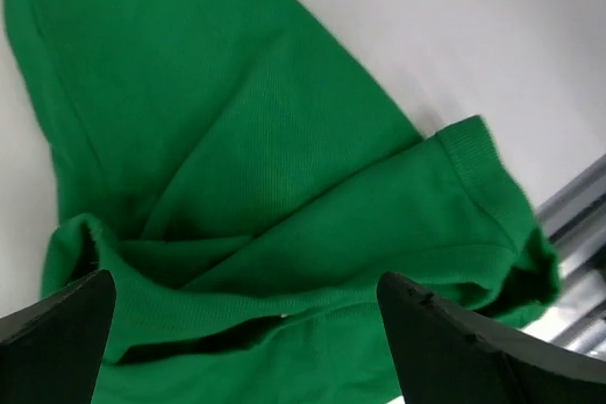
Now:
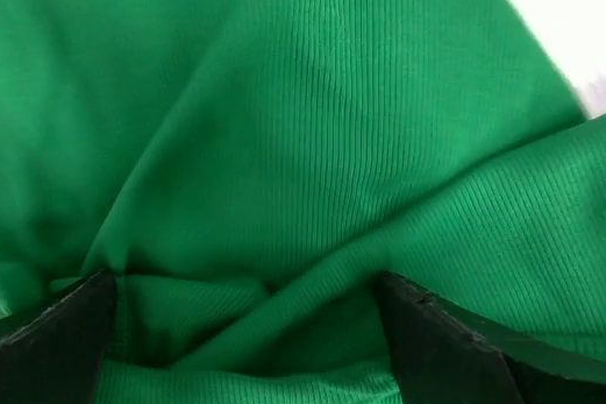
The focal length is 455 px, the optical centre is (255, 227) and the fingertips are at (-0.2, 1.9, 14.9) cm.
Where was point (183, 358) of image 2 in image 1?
[200, 275]
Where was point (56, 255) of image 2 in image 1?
[131, 220]
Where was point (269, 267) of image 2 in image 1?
[256, 222]
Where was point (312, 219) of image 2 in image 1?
[284, 191]
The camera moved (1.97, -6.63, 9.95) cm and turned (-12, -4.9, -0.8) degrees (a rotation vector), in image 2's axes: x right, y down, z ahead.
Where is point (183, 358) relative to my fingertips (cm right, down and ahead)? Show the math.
Same point in image 1: (200, 275)
Lens distortion: small
Without the rotation = (200, 275) rotated by (12, 4.9, 0.8) degrees = (239, 179)
Disparity in y = 179 - 358 = -179 px
Pixels from centre = 179 - 227 = -48 px
Depth = (focal length · move down - pixels from centre · move ahead) / disparity = (455 · (-6.63) - (-48) · 9.95) / (-179) = (-3016.65 - (-477.6)) / (-179) = -2539.05 / (-179) = 14.2 cm
Right of the camera = (x - centre x) · depth / focal length = (183 - 255) · 14.2 / 455 = -2.2 cm
Down from the camera = (y - centre y) · depth / focal length = (358 - 227) · 14.2 / 455 = 4.1 cm
Offset = (right, down, depth) - fingertips = (-2.2, 4.1, 14.2) - (-0.2, 1.9, 14.9) = (-2.0, 2.2, -0.7) cm
Would the fingertips close on that exact spot? maybe
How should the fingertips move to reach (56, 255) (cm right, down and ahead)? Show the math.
Same point in image 1: (131, 220)
Lens distortion: small
Without the rotation = (131, 220) rotated by (12, 4.9, 0.8) degrees = (170, 122)
Disparity in y = 122 - 255 = -133 px
Pixels from centre = 122 - 227 = -105 px
Depth = (focal length · move down - pixels from centre · move ahead) / disparity = (455 · (-6.63) - (-105) · 9.95) / (-133) = (-3016.65 - (-1044.75)) / (-133) = -1971.9 / (-133) = 14.8 cm
Right of the camera = (x - centre x) · depth / focal length = (56 - 255) · 14.8 / 455 = -6.5 cm
Down from the camera = (y - centre y) · depth / focal length = (255 - 227) · 14.8 / 455 = 0.9 cm
Offset = (right, down, depth) - fingertips = (-6.5, 0.9, 14.8) - (-0.2, 1.9, 14.9) = (-6.3, -1.0, -0.1) cm
Would the fingertips close on that exact spot? no
